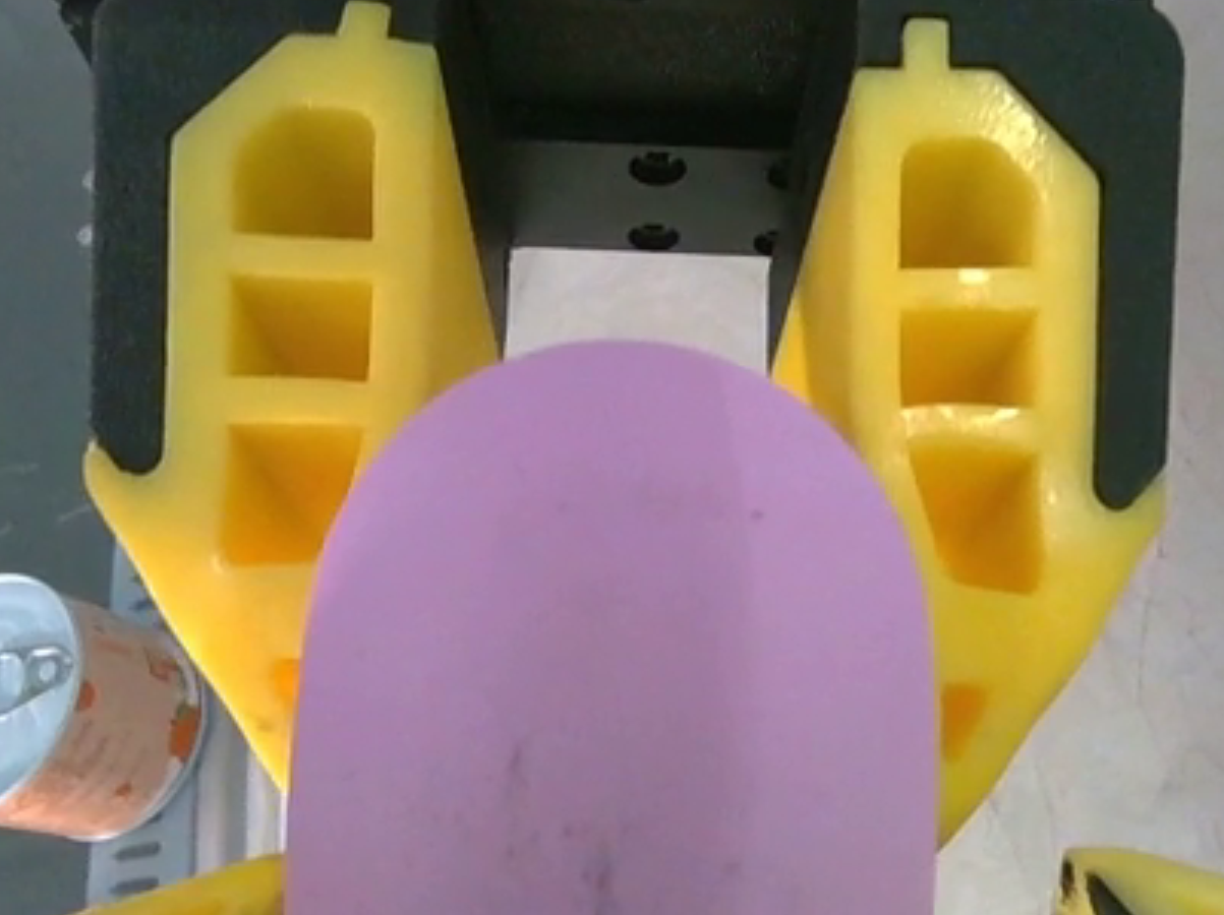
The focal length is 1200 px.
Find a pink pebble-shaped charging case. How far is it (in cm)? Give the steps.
Pixel: (618, 760)
Edges: (294, 770), (935, 770)
Size in the image = 935 − 294 = 641 px
True size ≈ 3.9 cm
Distance from the camera = focal length × true size / size in the image = 1200 × 3.9 / 641 = 7.3 cm
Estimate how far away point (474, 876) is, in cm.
7.1
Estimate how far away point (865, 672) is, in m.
0.07
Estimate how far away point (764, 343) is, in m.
0.41
